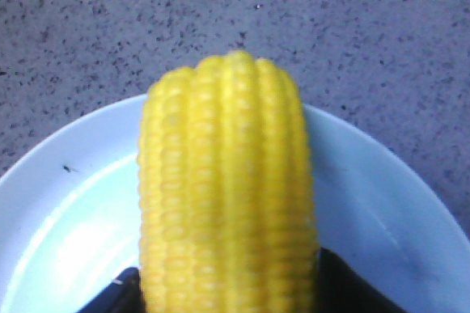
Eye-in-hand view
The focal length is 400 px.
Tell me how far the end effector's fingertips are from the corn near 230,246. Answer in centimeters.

About 2.5 cm straight-line.

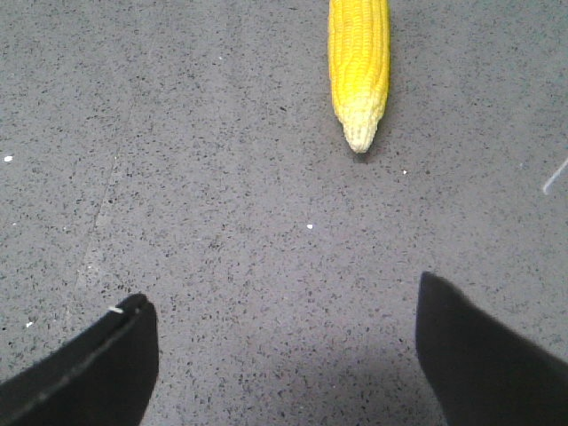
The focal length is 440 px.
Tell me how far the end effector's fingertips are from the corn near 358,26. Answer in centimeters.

About 29.5 cm straight-line.

